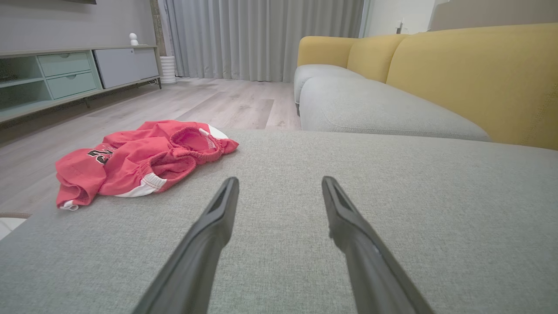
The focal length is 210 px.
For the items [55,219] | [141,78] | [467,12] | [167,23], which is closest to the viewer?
[55,219]

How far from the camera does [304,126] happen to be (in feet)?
3.709

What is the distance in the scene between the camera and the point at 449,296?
0.167 meters

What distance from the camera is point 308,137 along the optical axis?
436 mm

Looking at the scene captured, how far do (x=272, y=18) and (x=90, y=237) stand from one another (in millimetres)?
3751

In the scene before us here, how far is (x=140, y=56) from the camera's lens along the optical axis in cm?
222.8

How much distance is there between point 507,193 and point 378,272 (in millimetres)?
345

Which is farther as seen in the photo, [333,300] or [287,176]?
[287,176]

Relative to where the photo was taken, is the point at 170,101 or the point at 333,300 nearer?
the point at 333,300

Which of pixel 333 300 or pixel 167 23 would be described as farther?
pixel 167 23

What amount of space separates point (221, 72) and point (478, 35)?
3435 millimetres

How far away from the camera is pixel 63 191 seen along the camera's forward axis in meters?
0.248

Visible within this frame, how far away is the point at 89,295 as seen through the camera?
0.163 meters

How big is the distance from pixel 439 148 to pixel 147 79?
286.3 cm

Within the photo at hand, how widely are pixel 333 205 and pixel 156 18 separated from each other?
143.71 inches

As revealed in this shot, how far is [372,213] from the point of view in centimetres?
23.8

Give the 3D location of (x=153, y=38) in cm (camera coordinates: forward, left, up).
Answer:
(284.6, 171.9, 176.4)

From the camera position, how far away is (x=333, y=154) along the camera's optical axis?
14.01 inches

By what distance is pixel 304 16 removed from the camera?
3.134 m

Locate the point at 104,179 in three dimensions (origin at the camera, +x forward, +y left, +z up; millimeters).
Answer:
(269, 224, -16)

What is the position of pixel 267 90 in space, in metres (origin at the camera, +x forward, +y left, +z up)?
(2.866, 0.148, 1.028)

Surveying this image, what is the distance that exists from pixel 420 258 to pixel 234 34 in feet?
12.627

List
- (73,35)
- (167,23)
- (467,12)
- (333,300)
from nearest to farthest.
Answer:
(333,300), (467,12), (73,35), (167,23)
